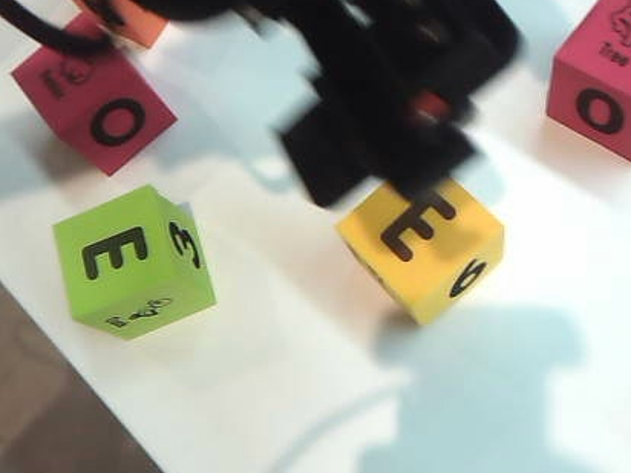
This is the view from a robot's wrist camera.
<question>Give me the range from the camera to the orange block at (x=111, y=8). In inches, please.</question>
<answer>15.3 inches.</answer>
<question>Give me the range from the camera to the spot at (x=553, y=3). In inches, please.</question>
<answer>14.1 inches.</answer>
<question>Give me the range from the camera to the spot at (x=322, y=319). In inches, please.</question>
<answer>13.2 inches.</answer>
<question>Give me the range from the camera to the spot at (x=215, y=117). In inches, please.</question>
<answer>15.3 inches.</answer>
<question>Give me the range from the camera to the spot at (x=46, y=300). In inches, please.</question>
<answer>14.8 inches.</answer>
<question>Give me the range from the camera to the spot at (x=132, y=106). In inches, please.</question>
<answer>14.4 inches.</answer>
